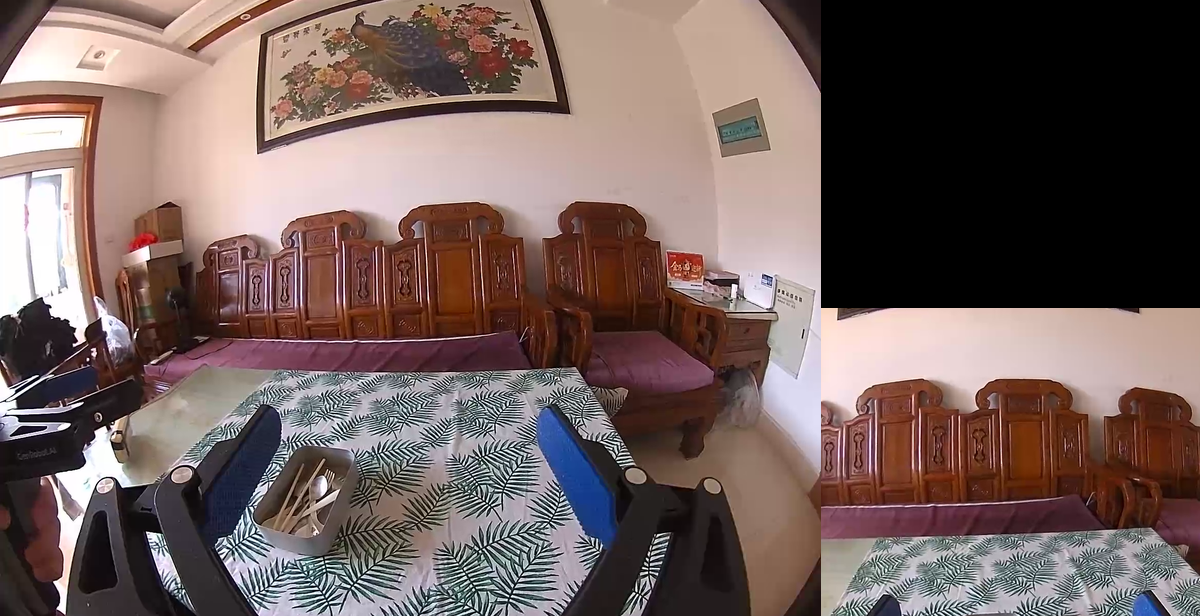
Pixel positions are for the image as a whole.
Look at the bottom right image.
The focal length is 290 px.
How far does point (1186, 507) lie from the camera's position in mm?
1384

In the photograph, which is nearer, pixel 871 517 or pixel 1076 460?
pixel 871 517

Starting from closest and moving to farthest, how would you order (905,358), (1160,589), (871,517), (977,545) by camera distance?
(1160,589) → (977,545) → (871,517) → (905,358)

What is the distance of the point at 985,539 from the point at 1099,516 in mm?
654

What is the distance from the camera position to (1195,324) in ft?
5.002

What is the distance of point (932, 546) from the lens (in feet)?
2.746

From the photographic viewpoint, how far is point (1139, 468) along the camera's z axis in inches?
62.27

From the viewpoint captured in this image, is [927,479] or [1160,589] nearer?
[1160,589]

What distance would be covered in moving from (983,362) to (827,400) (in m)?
0.987

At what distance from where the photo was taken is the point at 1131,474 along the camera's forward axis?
1.227 metres

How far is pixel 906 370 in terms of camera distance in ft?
5.055

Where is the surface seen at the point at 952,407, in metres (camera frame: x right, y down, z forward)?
(-0.327, -0.311, 1.596)

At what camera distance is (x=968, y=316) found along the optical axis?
59.01 inches

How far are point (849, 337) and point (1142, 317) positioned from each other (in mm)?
1783

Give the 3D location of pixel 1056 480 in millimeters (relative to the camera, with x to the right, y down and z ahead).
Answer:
(255, 98, 1568)

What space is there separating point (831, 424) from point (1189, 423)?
2227 mm

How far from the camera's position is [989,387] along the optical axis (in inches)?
60.90
